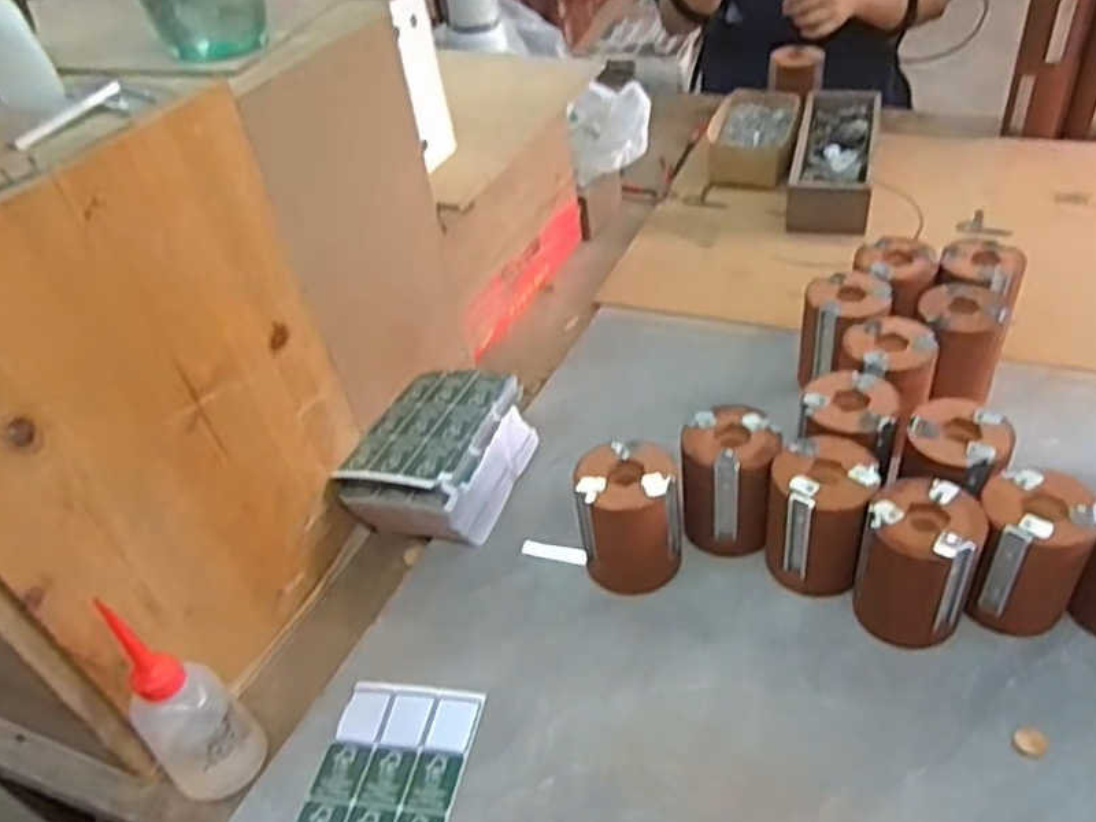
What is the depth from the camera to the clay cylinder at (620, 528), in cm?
68.2
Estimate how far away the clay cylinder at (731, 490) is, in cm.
70.8
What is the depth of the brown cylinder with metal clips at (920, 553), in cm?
63.0
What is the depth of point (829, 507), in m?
0.64
